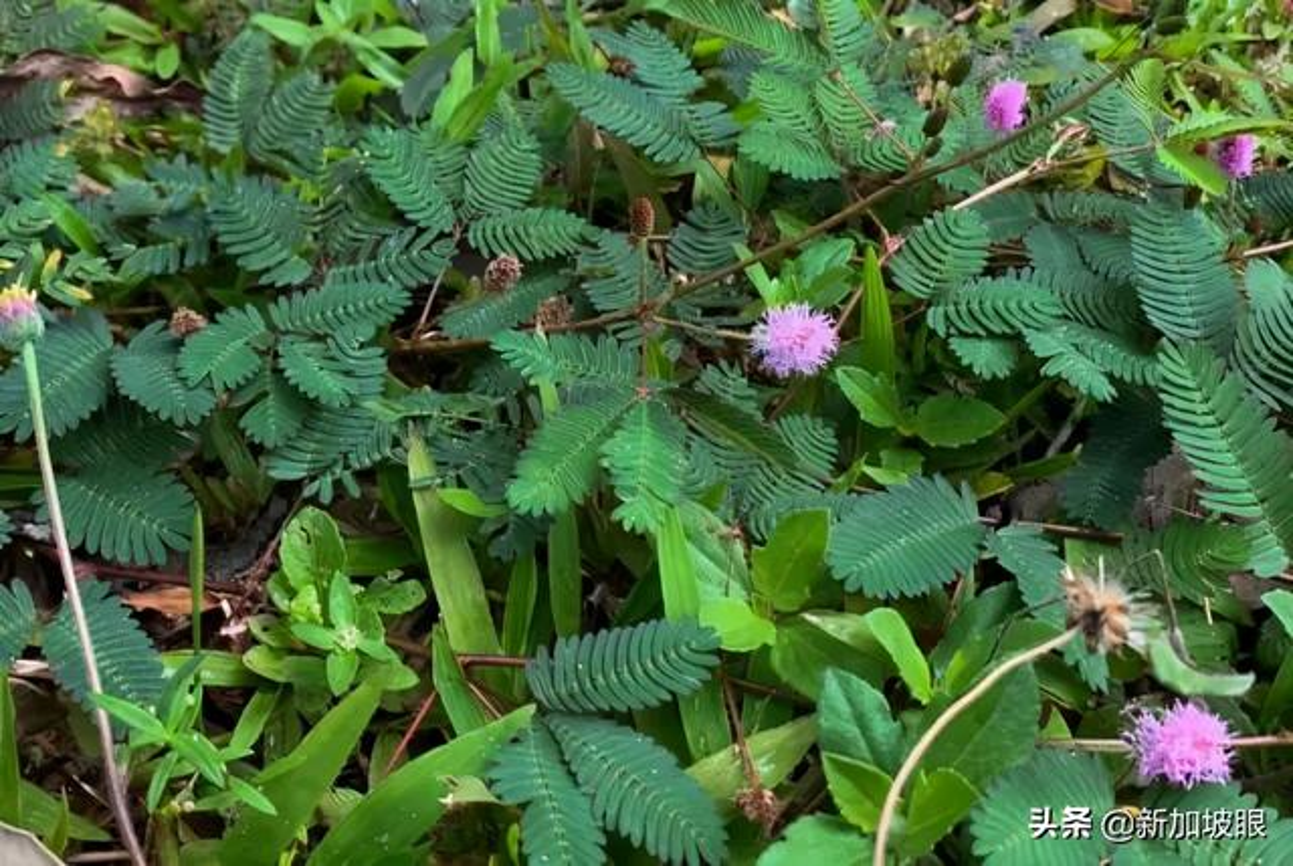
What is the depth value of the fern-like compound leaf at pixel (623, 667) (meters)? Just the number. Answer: 0.36
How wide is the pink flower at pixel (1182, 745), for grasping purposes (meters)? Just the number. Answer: 0.02
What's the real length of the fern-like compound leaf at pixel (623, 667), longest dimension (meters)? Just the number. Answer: 0.04
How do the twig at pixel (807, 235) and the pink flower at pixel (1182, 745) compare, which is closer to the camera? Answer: pink flower
